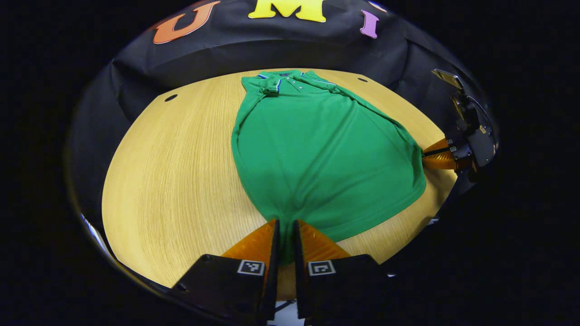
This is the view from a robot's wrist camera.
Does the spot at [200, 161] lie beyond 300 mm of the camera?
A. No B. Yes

A

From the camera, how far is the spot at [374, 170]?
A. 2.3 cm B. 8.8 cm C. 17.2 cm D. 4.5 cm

C

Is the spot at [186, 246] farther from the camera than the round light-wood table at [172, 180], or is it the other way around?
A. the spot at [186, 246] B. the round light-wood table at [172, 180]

B

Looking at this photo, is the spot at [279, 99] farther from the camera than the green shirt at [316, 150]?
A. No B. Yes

B

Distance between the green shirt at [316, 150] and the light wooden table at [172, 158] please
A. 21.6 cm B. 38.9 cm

A

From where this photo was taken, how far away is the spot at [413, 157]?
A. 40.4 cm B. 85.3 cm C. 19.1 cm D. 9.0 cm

C

